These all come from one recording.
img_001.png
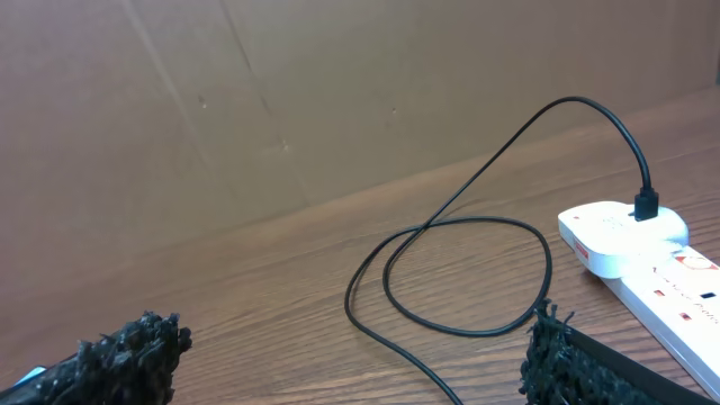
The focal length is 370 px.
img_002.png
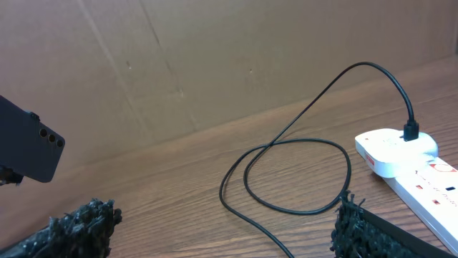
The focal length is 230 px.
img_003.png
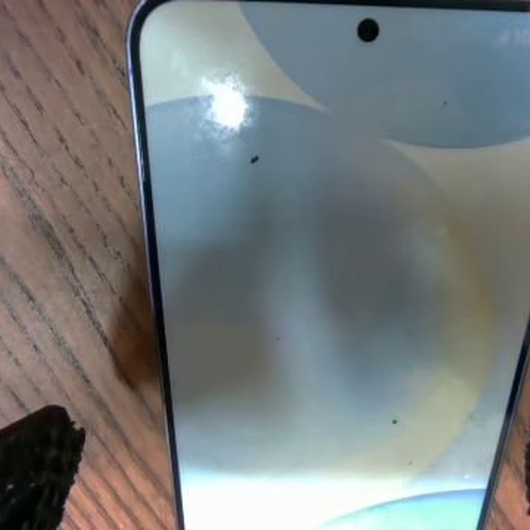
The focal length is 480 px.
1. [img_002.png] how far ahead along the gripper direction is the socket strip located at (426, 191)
5.0 inches
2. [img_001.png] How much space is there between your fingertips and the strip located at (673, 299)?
10.6 inches
